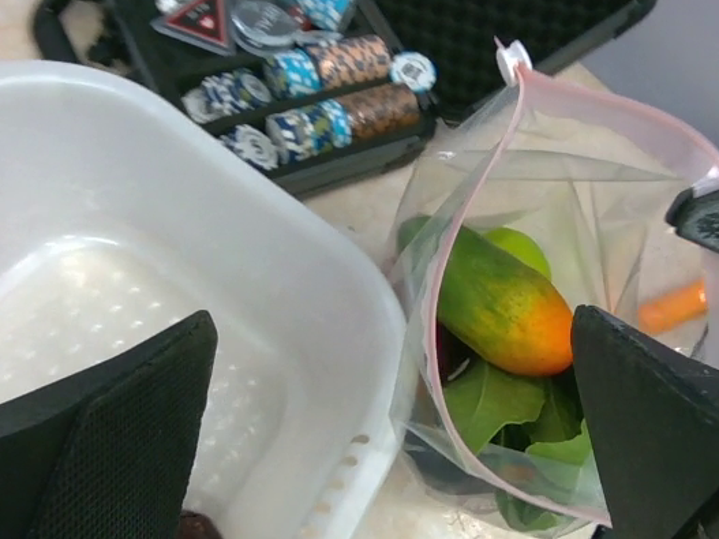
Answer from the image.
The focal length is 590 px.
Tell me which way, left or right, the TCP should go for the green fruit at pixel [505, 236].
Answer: Easy: right.
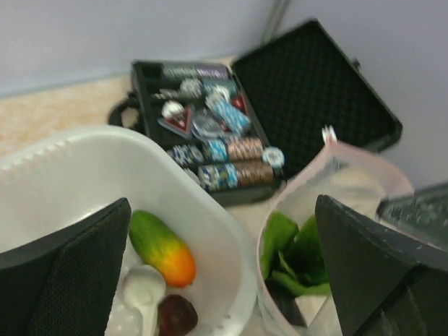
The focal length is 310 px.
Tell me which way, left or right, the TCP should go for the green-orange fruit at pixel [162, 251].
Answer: Easy: left.
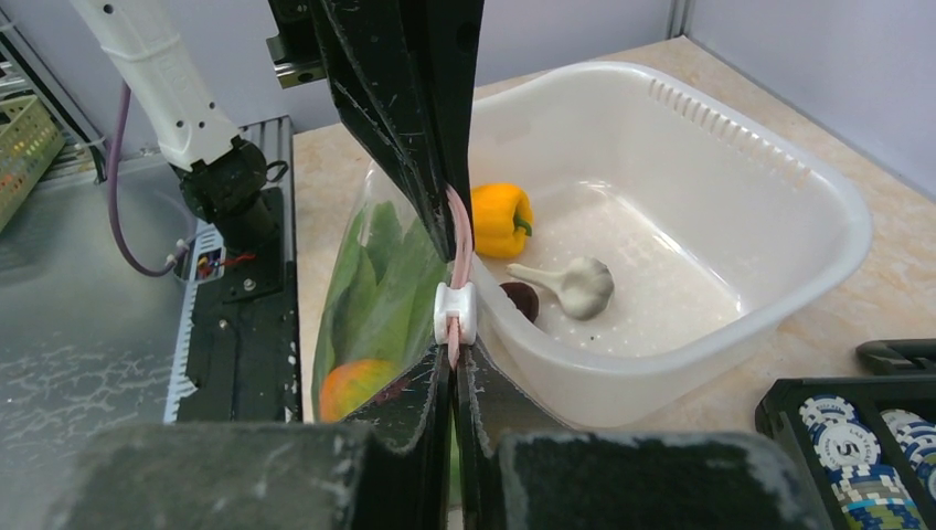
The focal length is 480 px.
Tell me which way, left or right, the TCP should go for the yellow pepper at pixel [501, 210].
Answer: Easy: right.
